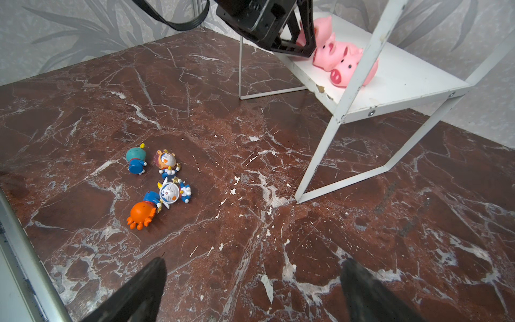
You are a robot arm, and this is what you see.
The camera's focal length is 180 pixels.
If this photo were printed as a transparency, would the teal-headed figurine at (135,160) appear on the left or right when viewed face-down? Right
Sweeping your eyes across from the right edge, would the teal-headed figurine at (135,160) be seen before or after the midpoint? After
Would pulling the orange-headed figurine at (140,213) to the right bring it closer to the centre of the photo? Yes
